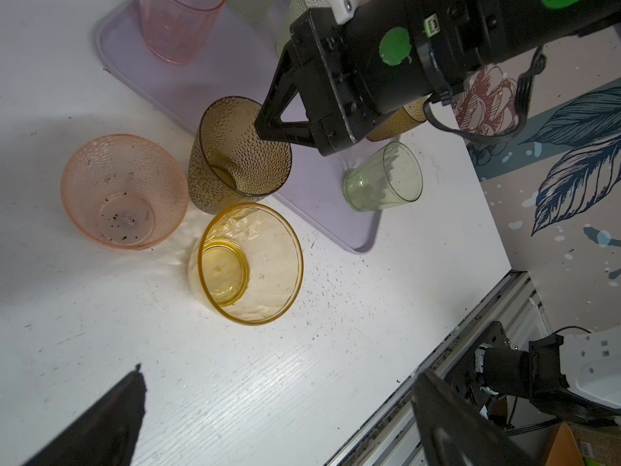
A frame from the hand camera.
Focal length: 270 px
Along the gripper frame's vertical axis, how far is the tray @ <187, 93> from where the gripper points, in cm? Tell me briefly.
You'd move 7.5 cm up.
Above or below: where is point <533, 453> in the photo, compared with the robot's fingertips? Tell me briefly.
In the photo, point <533, 453> is below the robot's fingertips.
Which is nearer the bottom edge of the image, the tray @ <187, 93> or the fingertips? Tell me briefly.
The fingertips are nearer the bottom of the image than the tray @ <187, 93>.
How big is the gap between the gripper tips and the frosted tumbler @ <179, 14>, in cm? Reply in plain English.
Straight-line range from the fingertips to the frosted tumbler @ <179, 14>: 27.4 cm.
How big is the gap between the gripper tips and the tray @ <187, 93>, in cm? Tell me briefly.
Straight-line range from the fingertips to the tray @ <187, 93>: 29.4 cm.
